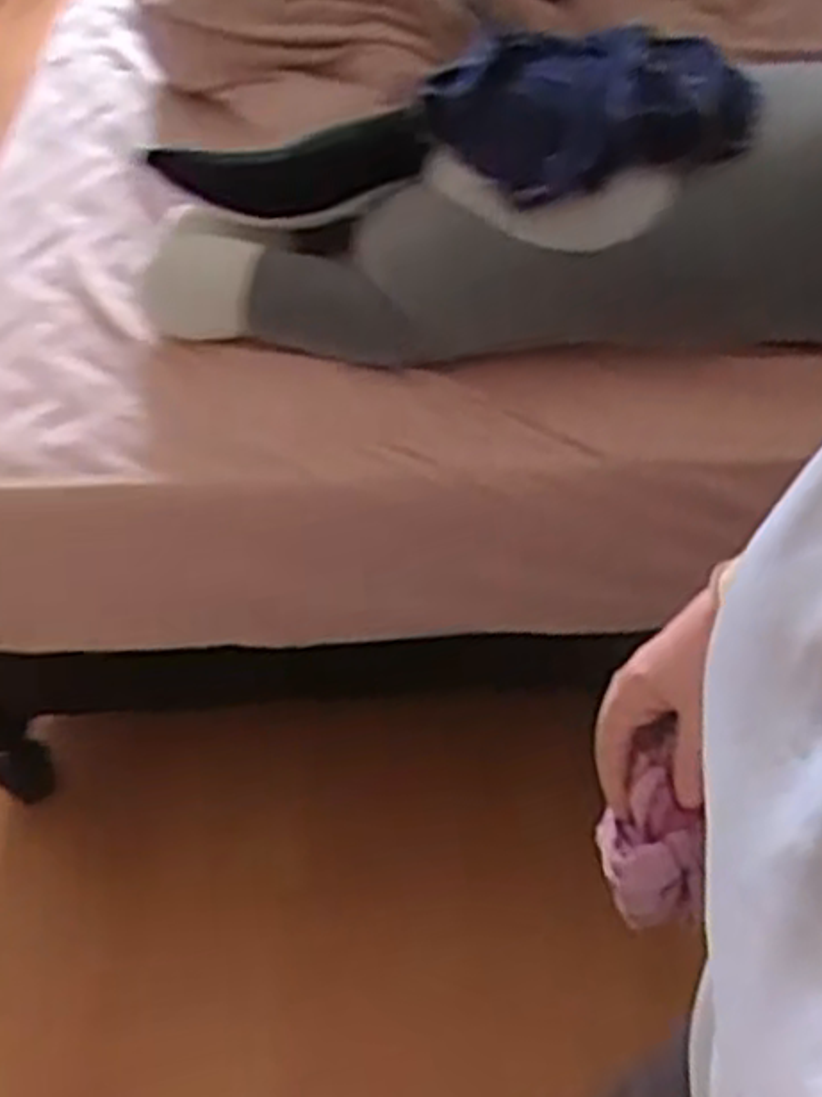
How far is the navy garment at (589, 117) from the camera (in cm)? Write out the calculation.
Edge pixels: (432, 141), (738, 68)
Physical size: about 27.5 cm
Size in the image = sqrt((738 - 432)^2 + (141 - 68)^2) = 315 px
Focal length: about 1210 px
Depth = focal length * physical size / size in the image = 1210 * 27.5 / 315 = 105.6 cm
